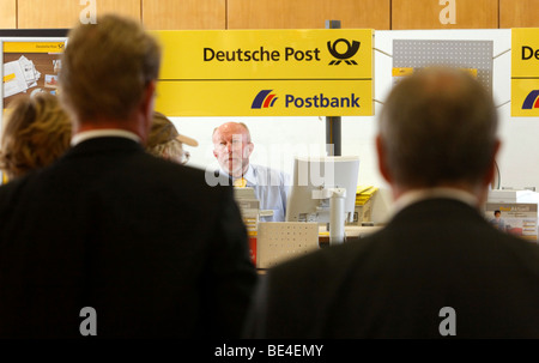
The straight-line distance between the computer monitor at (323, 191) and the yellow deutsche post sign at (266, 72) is 1.8 feet.
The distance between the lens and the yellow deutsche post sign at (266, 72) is 14.6 feet.
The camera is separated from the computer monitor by 14.1 feet.
